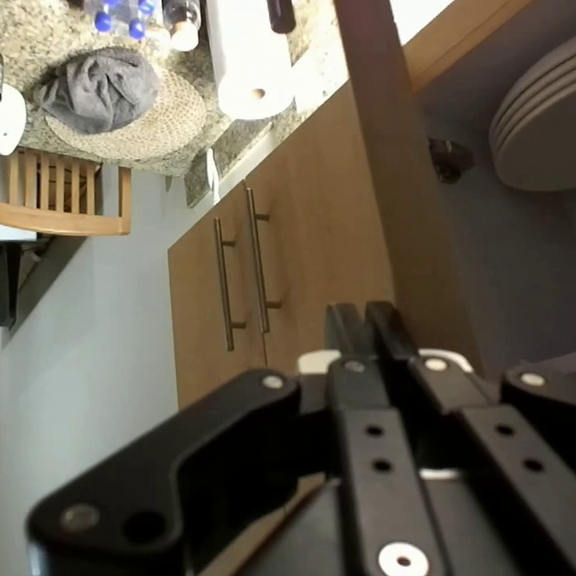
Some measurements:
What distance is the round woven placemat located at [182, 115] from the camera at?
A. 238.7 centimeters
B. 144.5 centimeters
B

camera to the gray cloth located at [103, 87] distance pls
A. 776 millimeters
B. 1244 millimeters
B

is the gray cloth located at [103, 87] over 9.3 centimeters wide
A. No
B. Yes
B

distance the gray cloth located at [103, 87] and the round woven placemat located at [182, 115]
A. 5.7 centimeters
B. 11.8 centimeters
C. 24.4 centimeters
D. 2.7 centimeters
C

